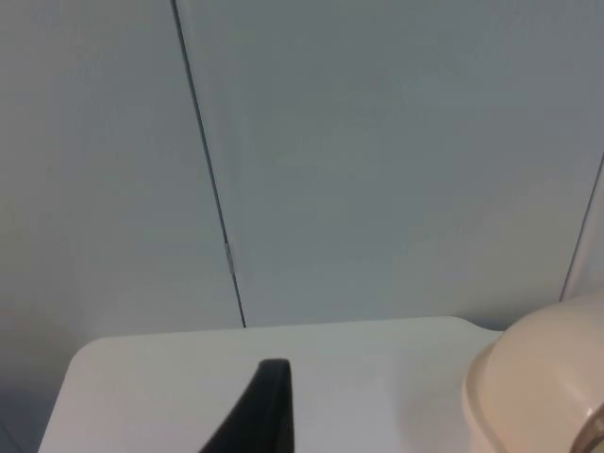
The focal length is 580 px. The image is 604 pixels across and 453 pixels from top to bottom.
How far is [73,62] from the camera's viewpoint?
50.9 cm

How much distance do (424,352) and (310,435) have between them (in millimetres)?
173

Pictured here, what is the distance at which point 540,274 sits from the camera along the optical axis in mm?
691

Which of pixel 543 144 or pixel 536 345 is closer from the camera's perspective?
pixel 536 345

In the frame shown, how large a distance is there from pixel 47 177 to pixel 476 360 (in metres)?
0.449

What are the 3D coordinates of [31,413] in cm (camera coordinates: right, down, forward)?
(-39.9, 25.8, 85.1)

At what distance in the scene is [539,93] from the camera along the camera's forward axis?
54.0cm

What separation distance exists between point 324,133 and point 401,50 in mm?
105

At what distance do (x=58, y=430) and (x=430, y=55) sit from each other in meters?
0.551

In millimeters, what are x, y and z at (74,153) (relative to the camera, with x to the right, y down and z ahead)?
(-226, -81, 568)

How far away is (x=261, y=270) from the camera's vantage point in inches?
26.70

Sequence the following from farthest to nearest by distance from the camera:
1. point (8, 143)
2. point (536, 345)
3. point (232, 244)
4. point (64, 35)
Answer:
point (232, 244) > point (8, 143) > point (64, 35) > point (536, 345)

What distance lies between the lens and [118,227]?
63.0cm

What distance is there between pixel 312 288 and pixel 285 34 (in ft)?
1.020

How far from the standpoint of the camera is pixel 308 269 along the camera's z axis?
2.227ft

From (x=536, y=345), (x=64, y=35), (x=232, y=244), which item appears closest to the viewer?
(x=536, y=345)

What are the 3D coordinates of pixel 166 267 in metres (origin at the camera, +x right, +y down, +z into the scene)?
(-0.161, 0.036, 0.670)

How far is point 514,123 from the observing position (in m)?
0.559

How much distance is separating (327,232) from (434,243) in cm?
12.2

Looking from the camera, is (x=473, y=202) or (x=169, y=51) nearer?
(x=169, y=51)

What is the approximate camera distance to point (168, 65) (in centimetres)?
51.2

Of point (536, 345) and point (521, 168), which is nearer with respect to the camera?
point (536, 345)

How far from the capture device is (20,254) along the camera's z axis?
0.652 metres
